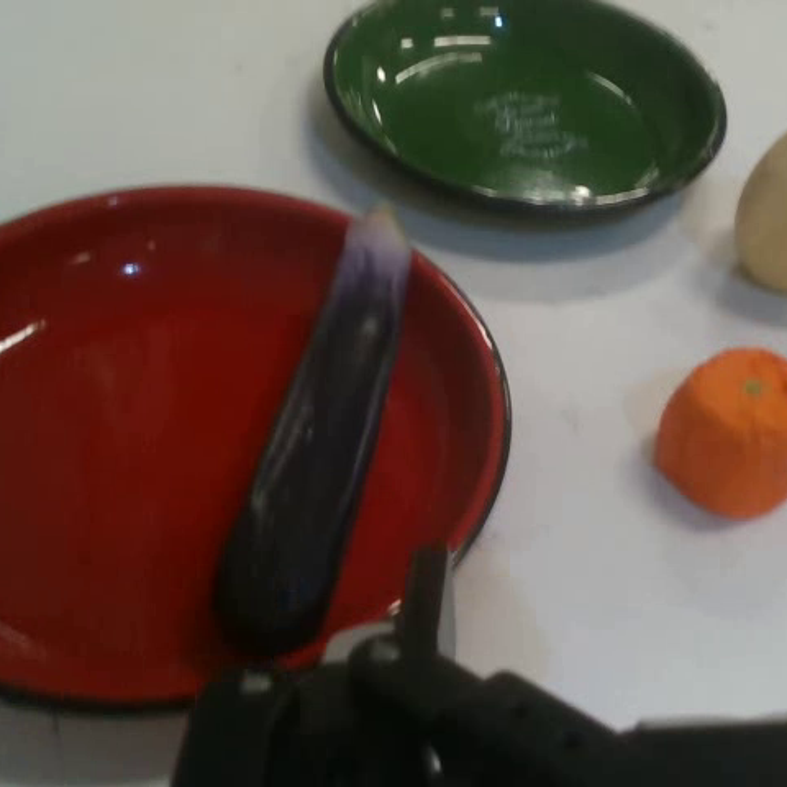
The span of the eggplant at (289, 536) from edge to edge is 35 mm.
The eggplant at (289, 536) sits 328 mm from the camera.
